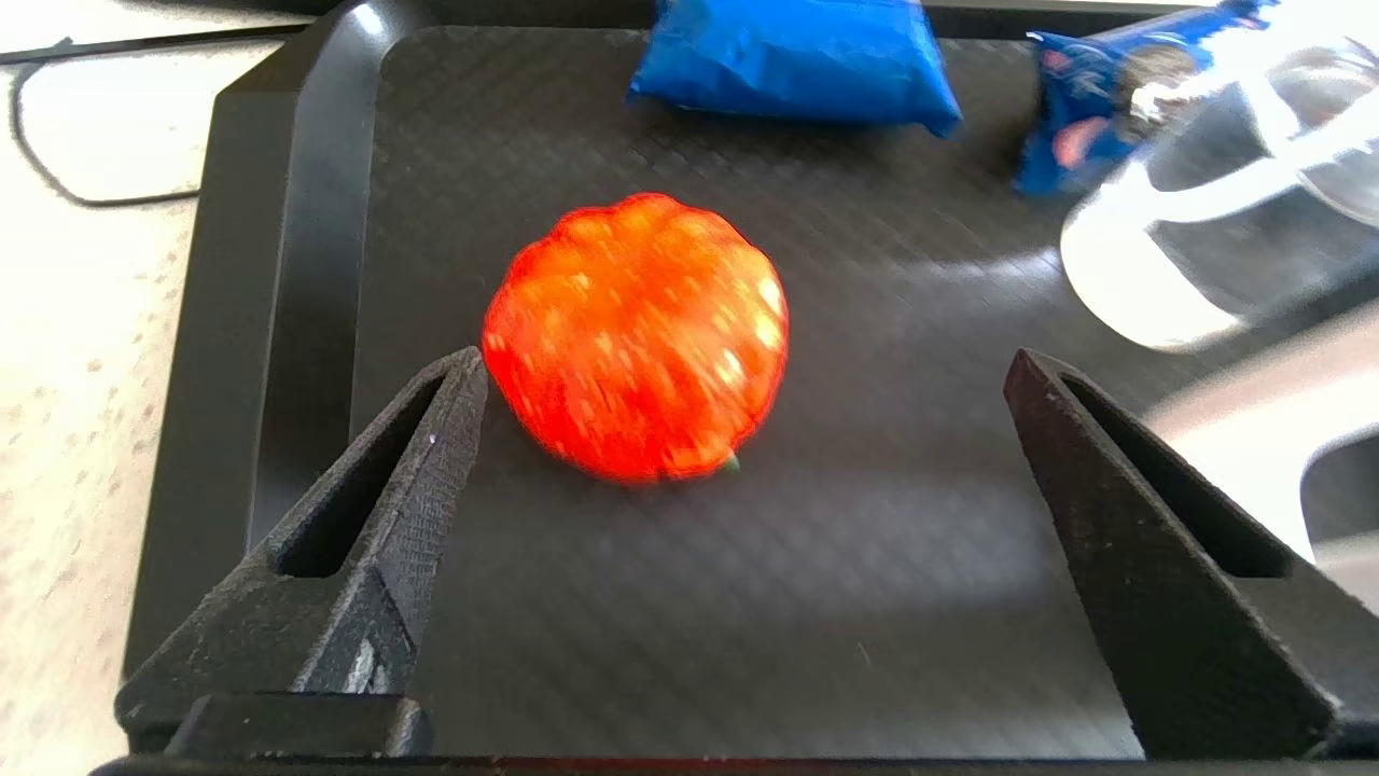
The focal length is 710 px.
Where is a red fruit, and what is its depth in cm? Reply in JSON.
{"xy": [634, 324], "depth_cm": 16.5}
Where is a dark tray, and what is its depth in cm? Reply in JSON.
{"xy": [811, 607], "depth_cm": 20.7}
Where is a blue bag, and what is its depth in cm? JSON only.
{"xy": [811, 60], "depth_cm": 22.4}
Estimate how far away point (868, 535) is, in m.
0.215
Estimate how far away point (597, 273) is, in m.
0.173
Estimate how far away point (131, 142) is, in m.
0.252
